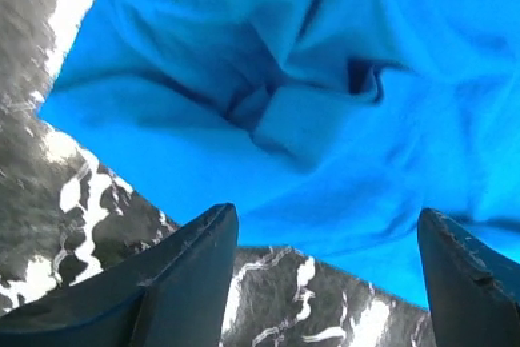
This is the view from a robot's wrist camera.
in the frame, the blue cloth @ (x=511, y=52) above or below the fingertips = Above
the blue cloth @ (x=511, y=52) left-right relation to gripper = Right
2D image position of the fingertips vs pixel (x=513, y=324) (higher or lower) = Higher
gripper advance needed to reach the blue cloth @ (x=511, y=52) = 90 millimetres
